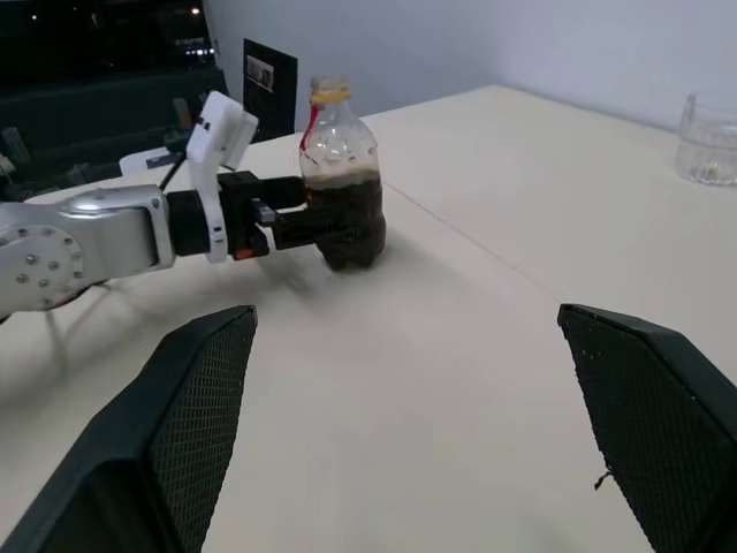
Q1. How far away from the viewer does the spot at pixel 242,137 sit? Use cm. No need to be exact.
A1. about 30 cm

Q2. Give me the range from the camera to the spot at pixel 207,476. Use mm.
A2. about 73 mm

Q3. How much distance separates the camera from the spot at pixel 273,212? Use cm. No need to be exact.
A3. about 32 cm

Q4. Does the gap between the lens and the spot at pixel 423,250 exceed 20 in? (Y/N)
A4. N

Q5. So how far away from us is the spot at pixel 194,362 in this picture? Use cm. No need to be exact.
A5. about 7 cm

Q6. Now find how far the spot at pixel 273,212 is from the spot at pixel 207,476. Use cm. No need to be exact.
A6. about 26 cm

